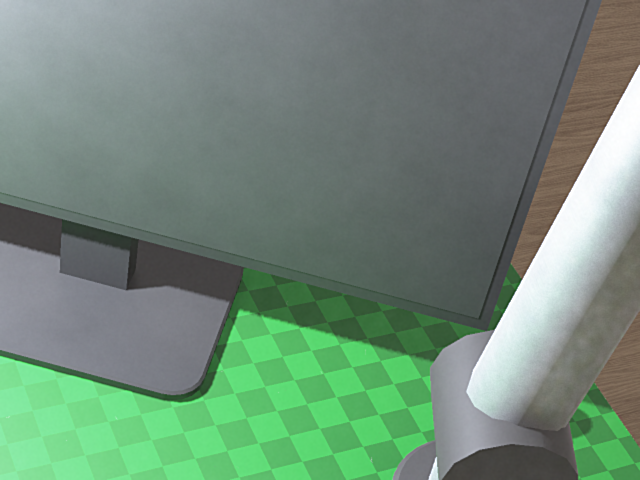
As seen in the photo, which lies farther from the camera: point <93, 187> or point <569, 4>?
Point <93, 187> lies farther out.
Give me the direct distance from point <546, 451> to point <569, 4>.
Roughly 275 mm.
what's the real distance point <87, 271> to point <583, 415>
Somewhere around 407 mm.
